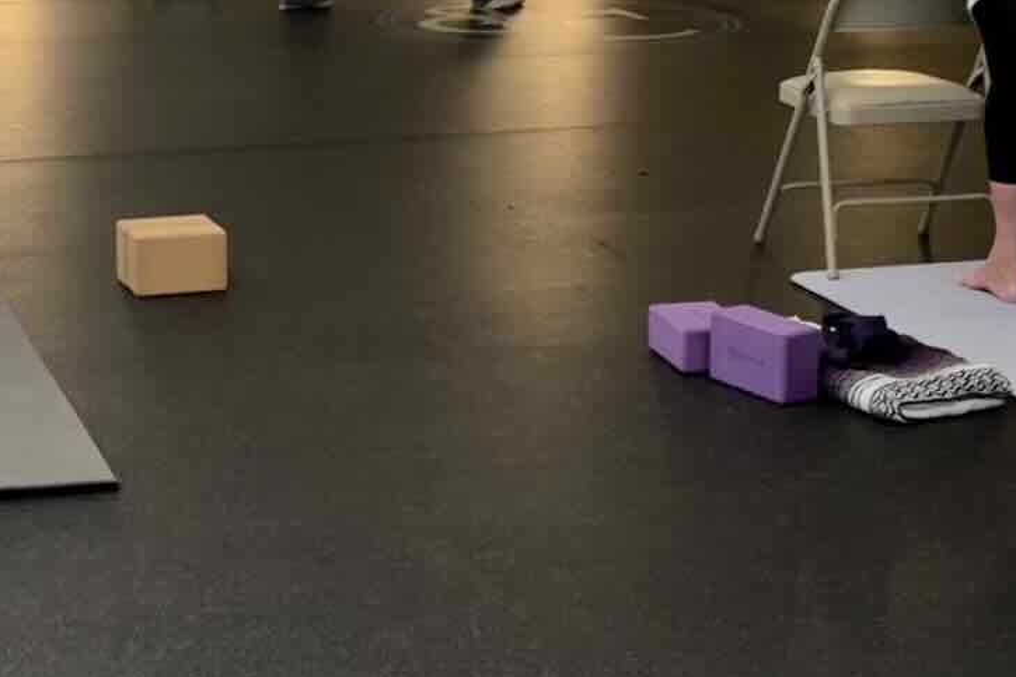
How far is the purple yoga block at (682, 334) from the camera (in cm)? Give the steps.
Opposite edges: (684, 301), (684, 376)
Actual size ≈ 15.2 cm
Size in pixels = 376 − 301 = 75 px
Focal length ≈ 2050 px
Distance = focal length × actual size ÷ size in pixels = 2050 × 15.2 ÷ 75 = 415.5 cm
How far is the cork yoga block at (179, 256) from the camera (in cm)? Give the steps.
Opposite edges: (114, 256), (228, 256)
Actual size ≈ 26.3 cm
Size in pixels = 228 − 114 = 114 px
Distance = focal length × actual size ÷ size in pixels = 2050 × 26.3 ÷ 114 = 472.9 cm
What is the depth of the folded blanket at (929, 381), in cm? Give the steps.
Opposite edges: (829, 397), (1005, 375)
Actual size ≈ 34.1 cm
Size in pixels = √((1005 − 829)² + (397 − 375)²) = 177 px
Distance = focal length × actual size ÷ size in pixels = 2050 × 34.1 ÷ 177 = 394.9 cm
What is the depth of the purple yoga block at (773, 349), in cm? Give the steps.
Opposite edges: (708, 353), (824, 353)
Actual size ≈ 22.7 cm
Size in pixels = 824 − 708 = 116 px
Distance = focal length × actual size ÷ size in pixels = 2050 × 22.7 ÷ 116 = 401.2 cm
